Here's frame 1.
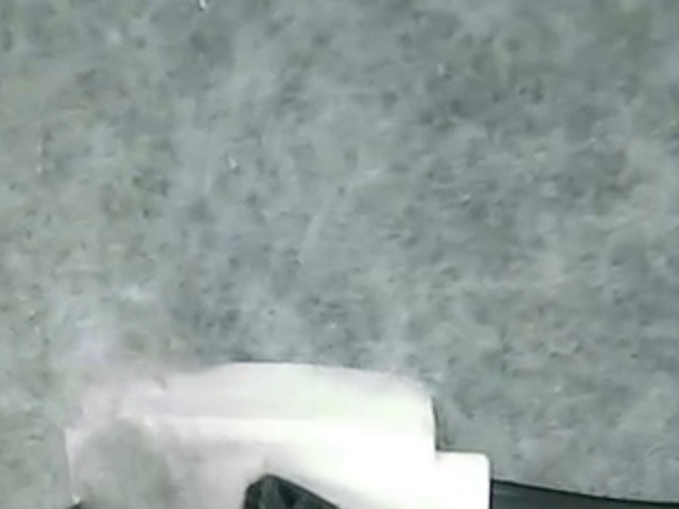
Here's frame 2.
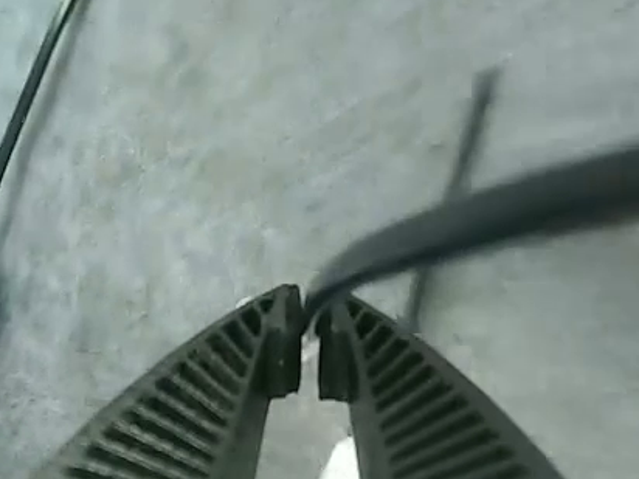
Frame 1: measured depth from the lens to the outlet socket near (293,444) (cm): 12.6
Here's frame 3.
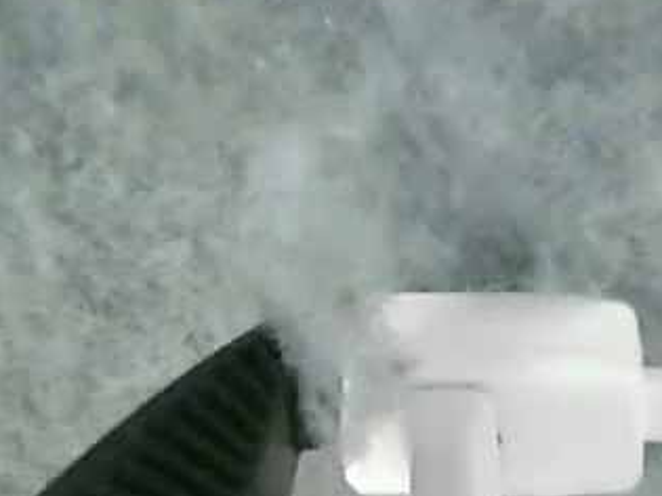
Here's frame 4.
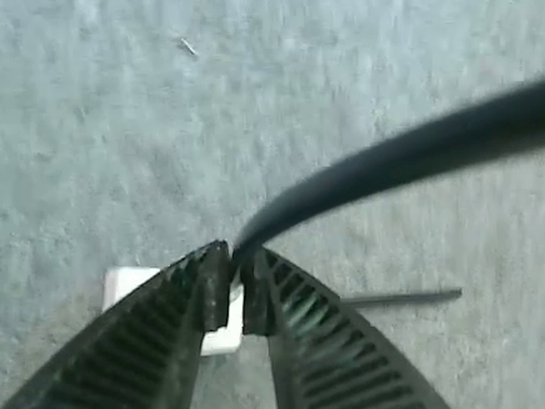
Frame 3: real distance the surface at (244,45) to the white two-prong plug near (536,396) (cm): 6.7
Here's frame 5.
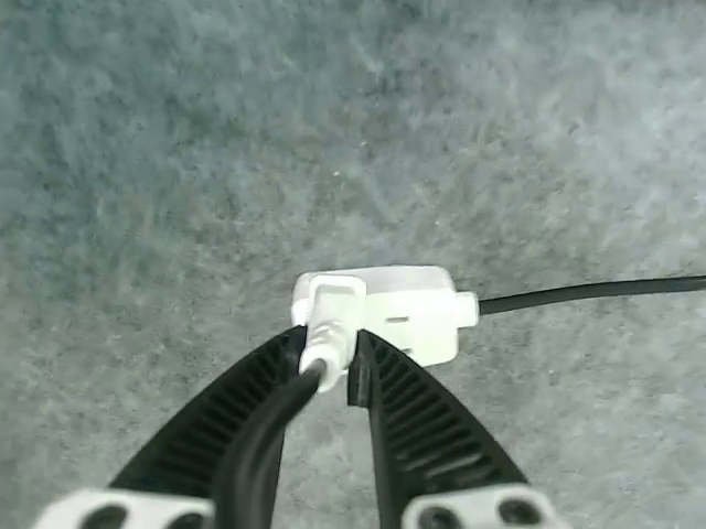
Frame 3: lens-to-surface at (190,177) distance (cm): 15.7
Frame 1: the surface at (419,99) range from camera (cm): 11.5
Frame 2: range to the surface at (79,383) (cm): 27.3
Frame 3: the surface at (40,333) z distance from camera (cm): 18.1
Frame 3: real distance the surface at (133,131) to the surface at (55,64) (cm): 1.5
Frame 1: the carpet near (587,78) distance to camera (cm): 11.3
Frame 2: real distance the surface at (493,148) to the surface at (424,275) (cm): 5.4
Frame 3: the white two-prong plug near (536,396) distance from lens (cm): 12.8
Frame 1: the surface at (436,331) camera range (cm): 12.6
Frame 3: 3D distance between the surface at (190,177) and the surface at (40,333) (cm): 4.6
